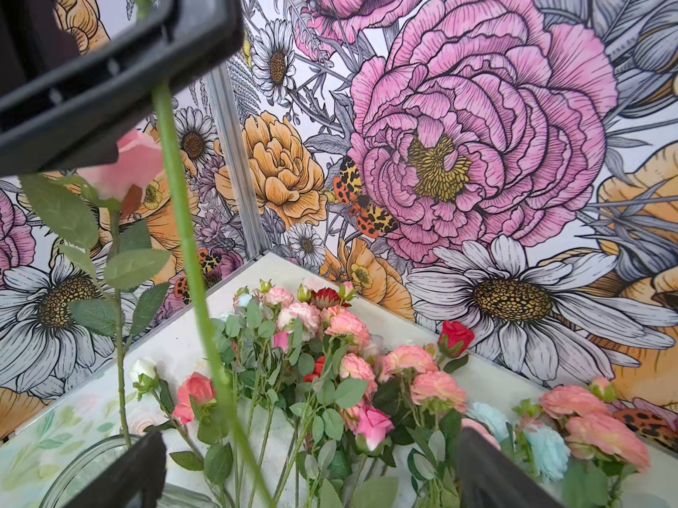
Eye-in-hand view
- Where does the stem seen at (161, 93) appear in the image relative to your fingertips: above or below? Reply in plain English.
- In the image, the stem seen at (161, 93) is above the fingertips.
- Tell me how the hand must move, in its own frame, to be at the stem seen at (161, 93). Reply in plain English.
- The fingertips will meet the stem seen at (161, 93) after a gripper-frame move of 3.9cm left, 9.3cm up and 2.5cm forward.
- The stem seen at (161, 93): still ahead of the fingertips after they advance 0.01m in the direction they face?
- Yes.
